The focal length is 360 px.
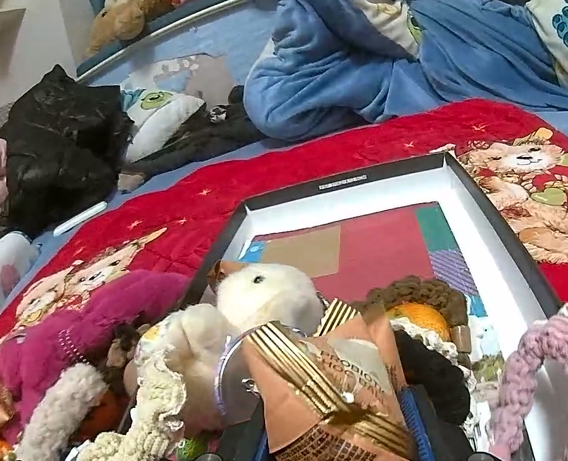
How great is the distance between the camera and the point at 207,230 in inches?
17.85

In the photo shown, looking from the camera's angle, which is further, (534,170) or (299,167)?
(299,167)

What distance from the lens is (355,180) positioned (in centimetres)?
34.4

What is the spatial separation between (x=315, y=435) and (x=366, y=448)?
1.4 cm

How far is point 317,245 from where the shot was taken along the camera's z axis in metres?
0.300

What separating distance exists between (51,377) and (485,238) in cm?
32.2

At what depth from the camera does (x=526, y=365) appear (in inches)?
4.10

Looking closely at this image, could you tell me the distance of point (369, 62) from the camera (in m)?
0.732

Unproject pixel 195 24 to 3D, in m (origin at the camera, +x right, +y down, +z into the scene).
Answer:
(-0.339, -0.750, 1.118)

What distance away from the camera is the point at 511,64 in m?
0.605

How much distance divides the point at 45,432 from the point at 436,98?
77.0 cm

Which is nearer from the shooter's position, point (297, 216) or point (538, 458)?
point (538, 458)

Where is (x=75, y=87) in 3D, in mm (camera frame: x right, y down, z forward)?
(-798, -572, 1119)

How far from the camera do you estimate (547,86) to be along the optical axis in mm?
577

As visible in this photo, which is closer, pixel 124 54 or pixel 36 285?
pixel 36 285

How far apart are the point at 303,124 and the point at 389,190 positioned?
45.2 centimetres

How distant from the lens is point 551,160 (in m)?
0.321

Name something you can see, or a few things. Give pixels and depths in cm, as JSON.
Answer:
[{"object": "snack packet", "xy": [329, 402], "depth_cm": 8.1}, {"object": "box", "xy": [484, 203], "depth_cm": 22.1}, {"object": "white plush", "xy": [261, 297], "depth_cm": 16.5}]
